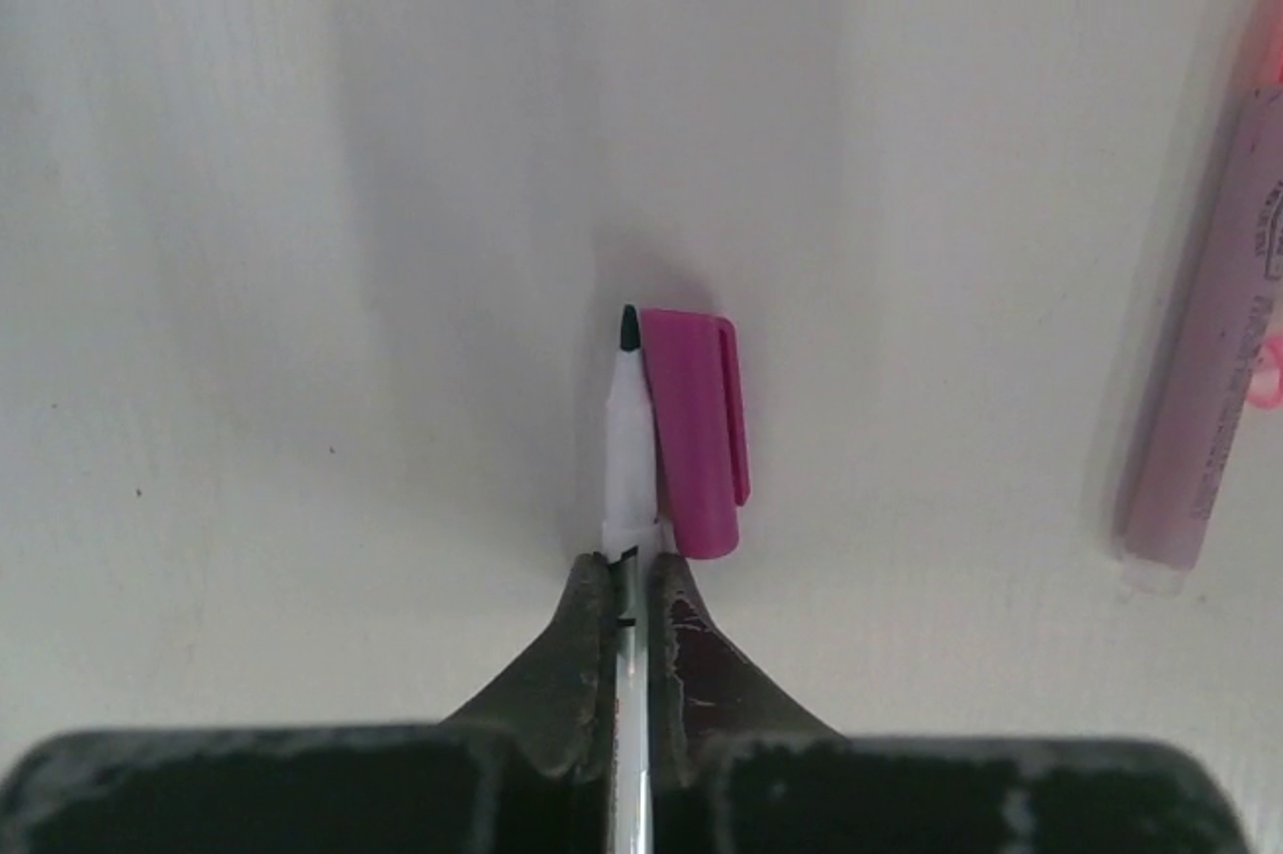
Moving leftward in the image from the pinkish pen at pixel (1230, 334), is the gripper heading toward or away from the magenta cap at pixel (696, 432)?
Toward.
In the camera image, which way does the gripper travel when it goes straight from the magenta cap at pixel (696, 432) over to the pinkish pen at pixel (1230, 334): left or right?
Right.
